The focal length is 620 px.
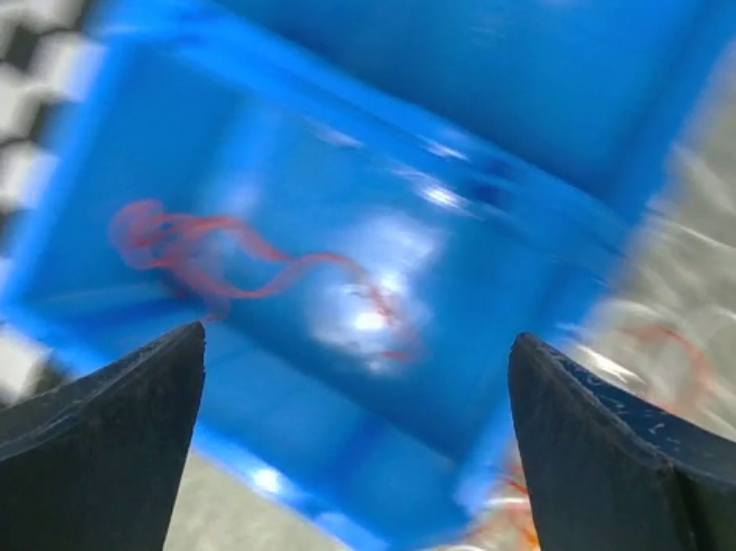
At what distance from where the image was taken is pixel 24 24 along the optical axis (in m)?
0.363

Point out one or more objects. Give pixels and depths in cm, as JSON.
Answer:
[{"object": "blue bin", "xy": [555, 47], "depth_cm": 31.7}]

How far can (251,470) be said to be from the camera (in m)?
0.248

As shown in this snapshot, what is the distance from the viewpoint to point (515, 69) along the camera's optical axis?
32.2 centimetres

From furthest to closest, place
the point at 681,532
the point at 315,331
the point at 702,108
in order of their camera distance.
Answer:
the point at 315,331, the point at 702,108, the point at 681,532

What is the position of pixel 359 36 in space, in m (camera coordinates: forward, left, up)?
(0.339, 0.005, 0.133)

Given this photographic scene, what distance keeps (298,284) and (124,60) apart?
0.149m

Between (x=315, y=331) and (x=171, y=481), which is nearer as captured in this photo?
(x=171, y=481)

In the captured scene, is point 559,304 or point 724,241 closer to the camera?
point 559,304

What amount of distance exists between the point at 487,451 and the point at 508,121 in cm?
17.0

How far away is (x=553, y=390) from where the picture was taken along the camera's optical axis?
4.33 inches

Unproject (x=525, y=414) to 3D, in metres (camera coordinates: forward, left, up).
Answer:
(0.130, -0.034, -0.030)

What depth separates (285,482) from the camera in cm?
24.6

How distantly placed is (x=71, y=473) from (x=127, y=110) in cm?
22.8

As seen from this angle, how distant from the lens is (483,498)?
286 mm

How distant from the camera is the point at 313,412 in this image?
12.42 inches

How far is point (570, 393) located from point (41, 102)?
36.8 cm

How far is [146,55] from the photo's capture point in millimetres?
272
